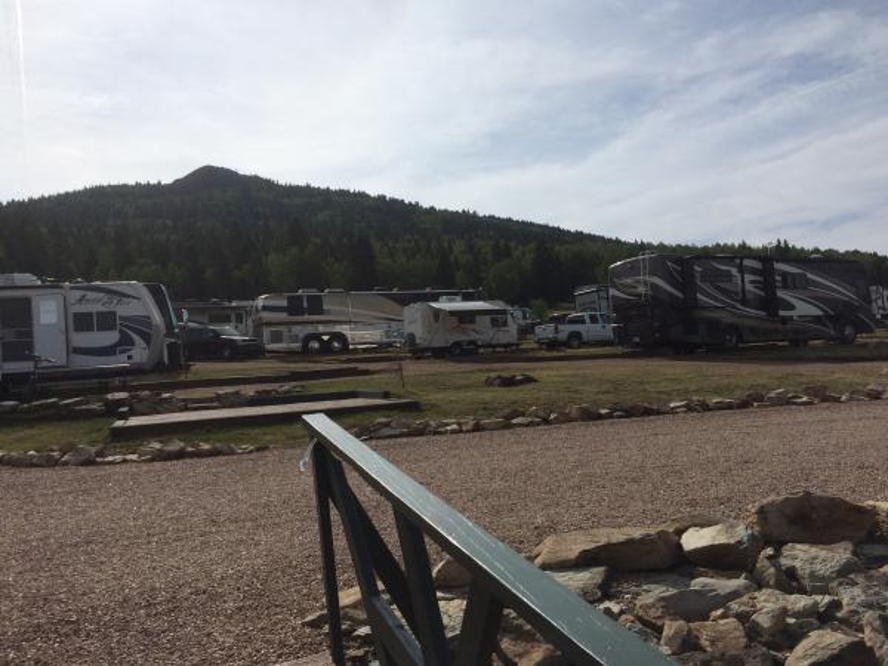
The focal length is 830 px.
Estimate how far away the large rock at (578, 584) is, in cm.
419.1
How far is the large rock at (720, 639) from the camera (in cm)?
356.8
